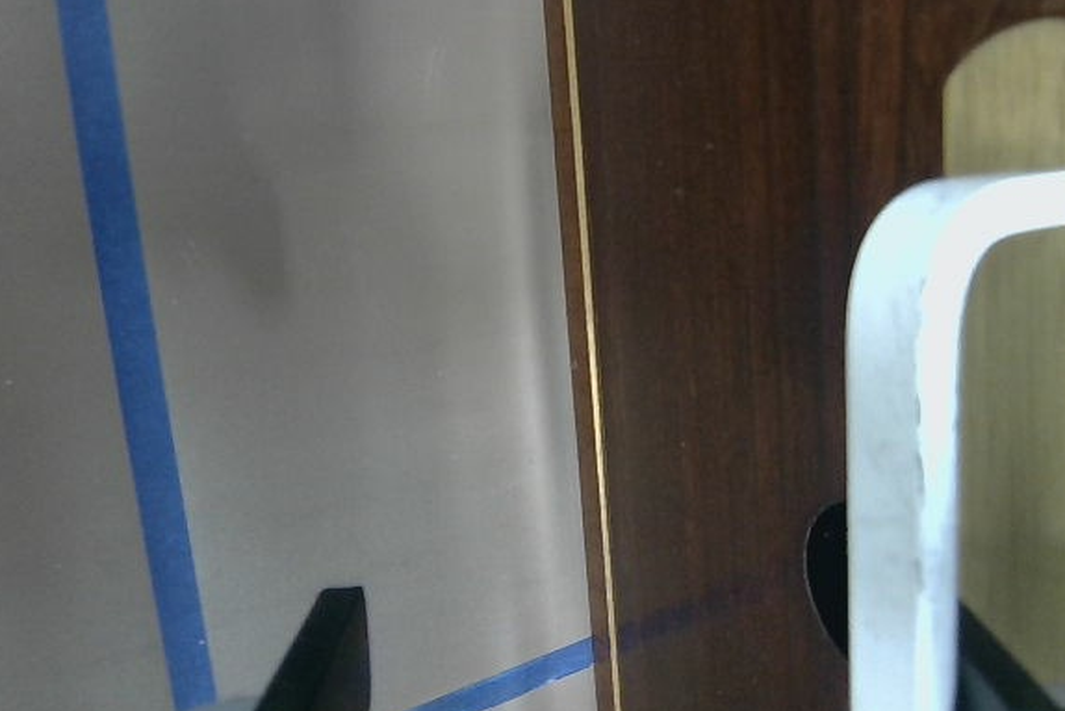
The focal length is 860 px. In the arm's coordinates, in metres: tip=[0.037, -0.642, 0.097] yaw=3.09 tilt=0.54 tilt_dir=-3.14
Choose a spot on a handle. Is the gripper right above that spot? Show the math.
Handle: pixel (913, 459)
Going straight down, the gripper lands at: (422, 472)
Gap right in the picture ≈ 0.012 m
Gap up in the picture ≈ 0.037 m
Picture right, in the arm's axes = (cos(yaw), sin(yaw)) = (cos(3.09), sin(3.09)) = (-0.999, 0.052)
Picture up, in the arm's axes = (-sin(yaw), cos(yaw)) = (-0.052, -0.999)
Move = gap right * picture right + gap up * picture up = 0.012 * (-0.999, 0.052) + 0.037 * (-0.052, -0.999) = (-0.014, -0.036) m
New position = tip + move = (0.037, -0.642) + (-0.014, -0.036) = (0.023, -0.678) m
Distance to move = sqrt((-0.014)^2 + (-0.036)^2) = 0.039 m
Lined up (within 0.02 m)? 0.039 >= 0.02, so no
